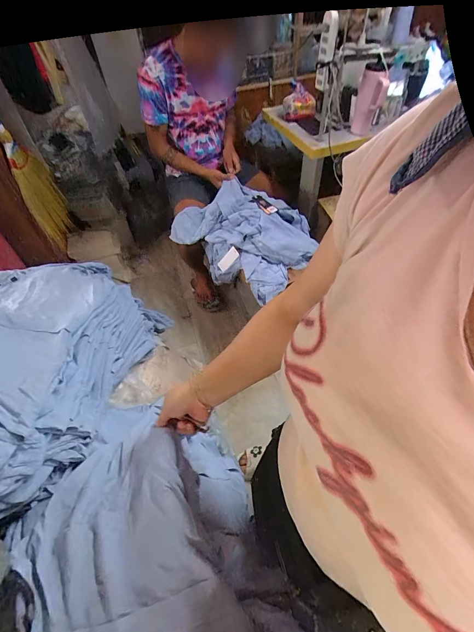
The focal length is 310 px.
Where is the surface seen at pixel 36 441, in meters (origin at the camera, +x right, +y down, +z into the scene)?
(-0.353, 0.220, 0.540)

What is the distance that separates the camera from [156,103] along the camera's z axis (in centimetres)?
125.9

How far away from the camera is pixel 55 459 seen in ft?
1.818

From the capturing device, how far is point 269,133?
1.932 meters

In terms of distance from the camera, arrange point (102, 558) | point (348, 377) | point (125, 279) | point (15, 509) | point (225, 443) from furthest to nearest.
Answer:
point (125, 279), point (225, 443), point (15, 509), point (102, 558), point (348, 377)

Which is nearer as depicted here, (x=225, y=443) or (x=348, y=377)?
(x=348, y=377)

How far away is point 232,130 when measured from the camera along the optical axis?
1572mm

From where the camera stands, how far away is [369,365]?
205mm

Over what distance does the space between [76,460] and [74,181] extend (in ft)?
5.376

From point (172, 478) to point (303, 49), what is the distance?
7.887ft

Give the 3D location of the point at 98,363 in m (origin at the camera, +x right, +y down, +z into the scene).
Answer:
(-0.325, 0.111, 0.724)

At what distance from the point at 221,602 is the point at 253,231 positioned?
1.086 meters

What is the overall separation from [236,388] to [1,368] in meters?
0.440

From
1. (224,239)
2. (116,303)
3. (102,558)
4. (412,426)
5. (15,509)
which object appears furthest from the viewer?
(224,239)

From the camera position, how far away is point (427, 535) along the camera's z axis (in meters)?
0.163

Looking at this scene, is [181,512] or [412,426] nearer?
[412,426]

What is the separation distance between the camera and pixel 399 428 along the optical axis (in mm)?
184

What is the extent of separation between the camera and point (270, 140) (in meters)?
1.927

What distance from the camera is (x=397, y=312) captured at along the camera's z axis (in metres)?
0.198

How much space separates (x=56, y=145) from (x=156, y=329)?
1.276 meters

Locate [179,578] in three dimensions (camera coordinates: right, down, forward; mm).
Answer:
(-75, 343, 401)

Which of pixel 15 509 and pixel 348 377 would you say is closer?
pixel 348 377

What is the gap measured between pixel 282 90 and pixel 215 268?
1.639m
